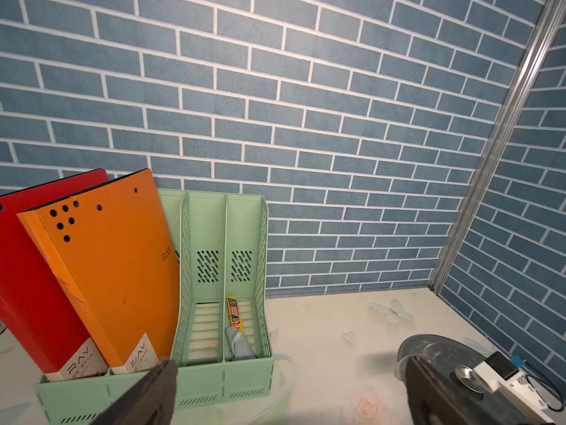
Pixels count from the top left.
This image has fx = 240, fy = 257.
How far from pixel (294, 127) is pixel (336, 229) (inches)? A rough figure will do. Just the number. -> 11
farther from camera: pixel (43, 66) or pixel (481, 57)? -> pixel (481, 57)
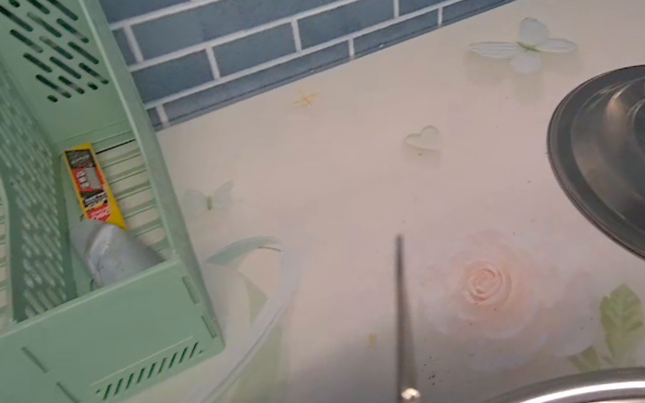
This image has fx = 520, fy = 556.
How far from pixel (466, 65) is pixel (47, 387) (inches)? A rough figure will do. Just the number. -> 17
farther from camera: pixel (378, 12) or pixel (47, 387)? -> pixel (378, 12)
